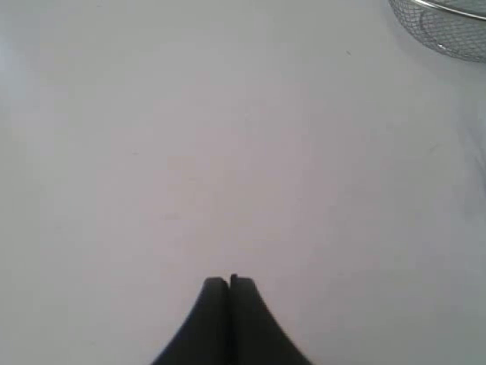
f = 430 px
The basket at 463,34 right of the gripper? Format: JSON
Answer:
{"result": true}
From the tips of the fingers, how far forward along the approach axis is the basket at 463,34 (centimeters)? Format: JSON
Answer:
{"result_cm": 23.0}
